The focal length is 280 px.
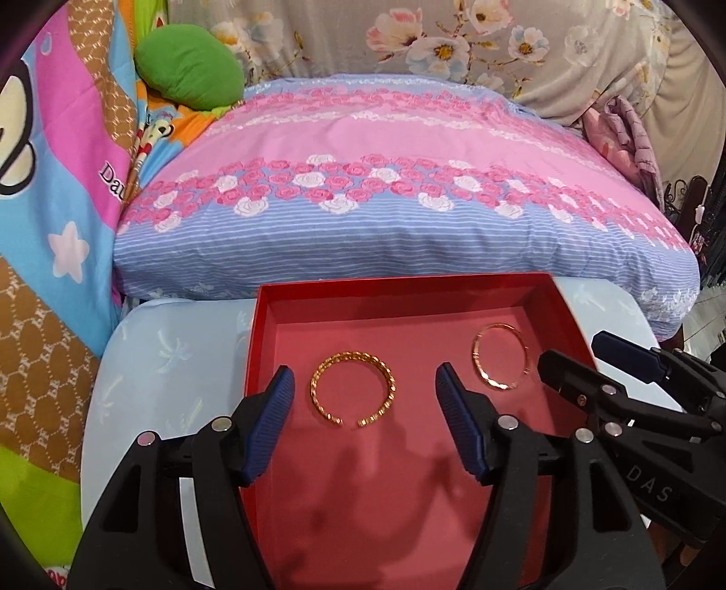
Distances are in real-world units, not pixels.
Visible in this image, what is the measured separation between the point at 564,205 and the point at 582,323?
19.7 cm

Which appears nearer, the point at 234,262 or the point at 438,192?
the point at 234,262

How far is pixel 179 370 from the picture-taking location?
19.3cm

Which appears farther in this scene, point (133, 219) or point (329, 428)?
point (133, 219)

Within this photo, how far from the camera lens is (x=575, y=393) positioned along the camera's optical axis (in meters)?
0.09

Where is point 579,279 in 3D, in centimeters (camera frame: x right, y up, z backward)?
(27.3, 1.9, -27.4)

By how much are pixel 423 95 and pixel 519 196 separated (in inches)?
21.27

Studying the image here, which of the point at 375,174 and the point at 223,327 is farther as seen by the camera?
the point at 375,174

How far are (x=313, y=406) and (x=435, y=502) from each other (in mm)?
109

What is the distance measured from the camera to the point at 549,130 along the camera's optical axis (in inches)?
25.50

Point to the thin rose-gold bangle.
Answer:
(476, 354)

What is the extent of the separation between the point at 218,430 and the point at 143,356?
20.8 cm

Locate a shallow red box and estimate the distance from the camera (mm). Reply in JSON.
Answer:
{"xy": [403, 283], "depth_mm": 201}

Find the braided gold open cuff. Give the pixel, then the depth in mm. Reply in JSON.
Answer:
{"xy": [351, 354], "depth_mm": 207}

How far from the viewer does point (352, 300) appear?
0.21m

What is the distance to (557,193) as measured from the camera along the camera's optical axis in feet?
1.13

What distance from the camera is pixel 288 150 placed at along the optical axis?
0.35 meters

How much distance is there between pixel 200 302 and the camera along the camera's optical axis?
0.787 ft

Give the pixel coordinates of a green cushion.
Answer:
[190,68]

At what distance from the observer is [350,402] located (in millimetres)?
187

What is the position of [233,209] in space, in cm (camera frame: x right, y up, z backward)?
(-13.7, 9.0, -26.3)
